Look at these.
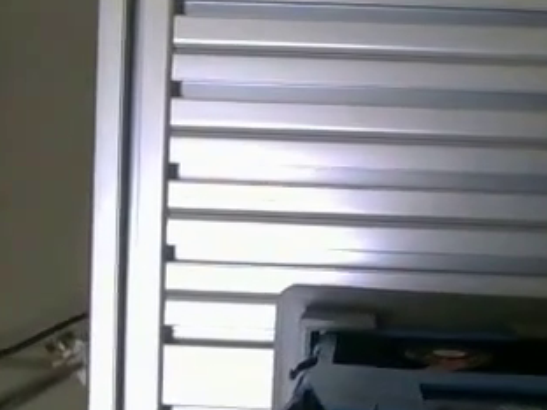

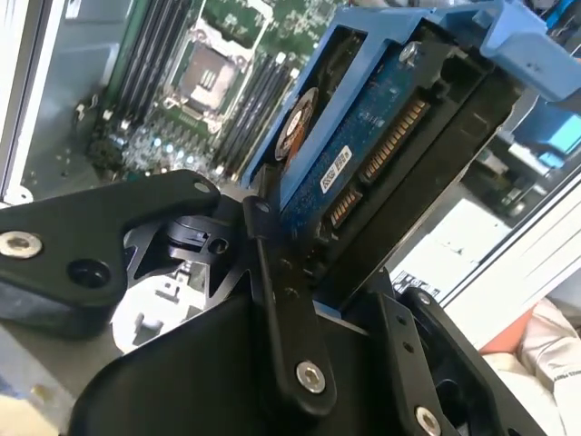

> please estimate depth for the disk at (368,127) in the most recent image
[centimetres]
10.0
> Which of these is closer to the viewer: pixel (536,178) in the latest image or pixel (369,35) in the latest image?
pixel (369,35) in the latest image
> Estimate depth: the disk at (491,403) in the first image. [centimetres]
19.1
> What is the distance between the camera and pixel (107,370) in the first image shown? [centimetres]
34.5
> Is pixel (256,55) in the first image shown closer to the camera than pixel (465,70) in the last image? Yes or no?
No.
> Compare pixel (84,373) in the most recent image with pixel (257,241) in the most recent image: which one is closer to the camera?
pixel (84,373) in the most recent image
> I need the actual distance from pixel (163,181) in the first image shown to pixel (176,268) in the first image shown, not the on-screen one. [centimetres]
4.3
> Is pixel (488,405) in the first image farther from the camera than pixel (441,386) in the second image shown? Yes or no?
Yes.
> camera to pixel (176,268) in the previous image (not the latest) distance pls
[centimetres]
34.4
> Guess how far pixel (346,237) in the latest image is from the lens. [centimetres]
9.9
